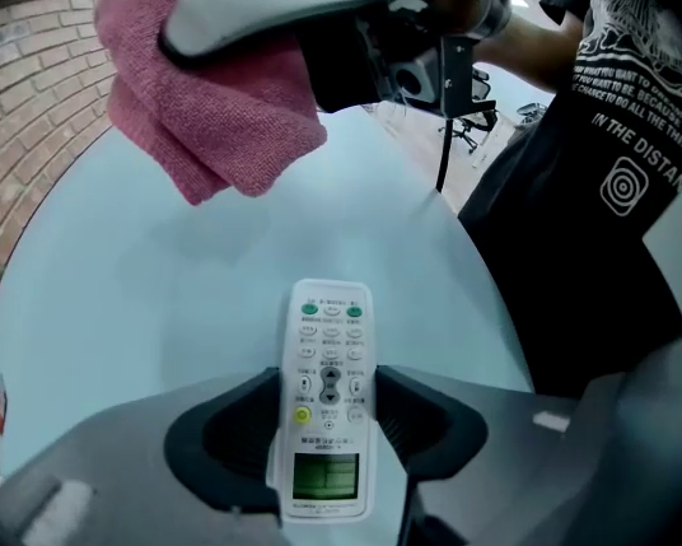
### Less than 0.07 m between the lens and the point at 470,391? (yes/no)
no

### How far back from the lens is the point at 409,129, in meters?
2.201

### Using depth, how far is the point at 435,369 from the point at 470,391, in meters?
0.038

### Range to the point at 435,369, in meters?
0.113

